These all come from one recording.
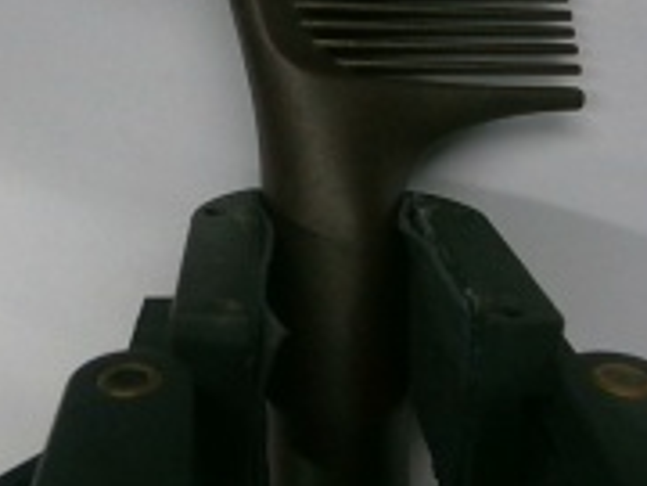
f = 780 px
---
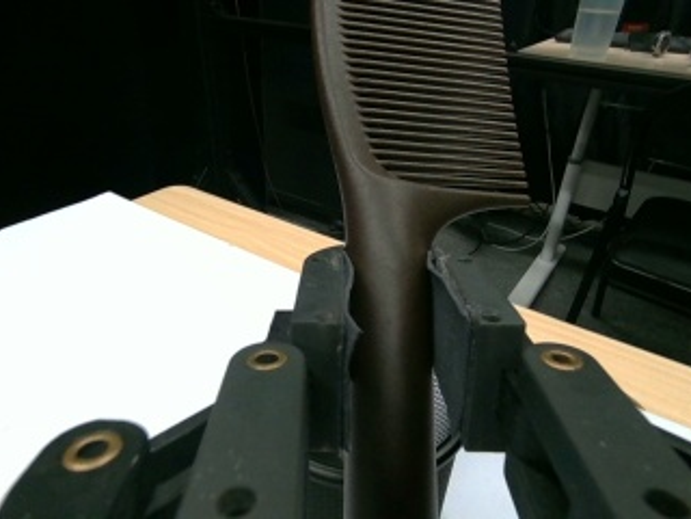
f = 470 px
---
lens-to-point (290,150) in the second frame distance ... 63.9 inches.
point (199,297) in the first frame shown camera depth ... 2.9 inches.
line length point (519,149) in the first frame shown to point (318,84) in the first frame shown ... 1.6 inches.
